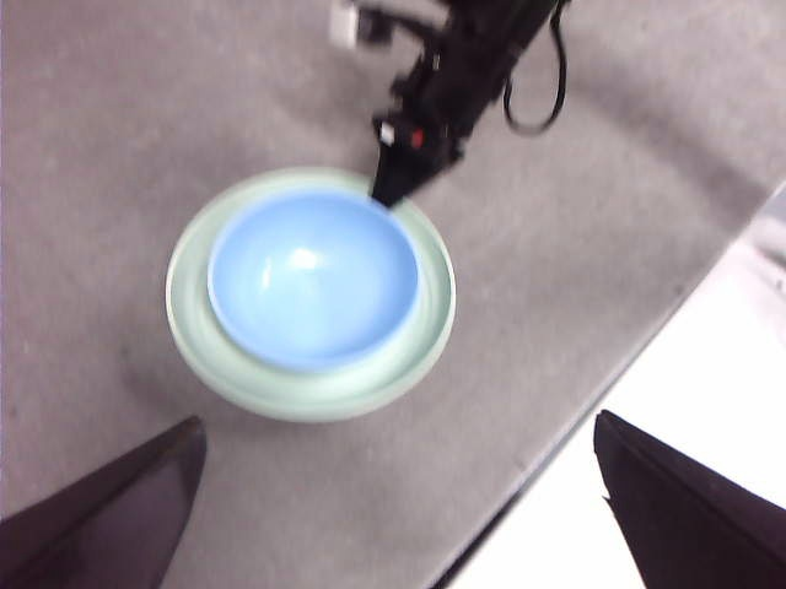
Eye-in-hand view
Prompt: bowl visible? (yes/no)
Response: Yes.

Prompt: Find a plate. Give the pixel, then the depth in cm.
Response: (222, 369), 37.1 cm

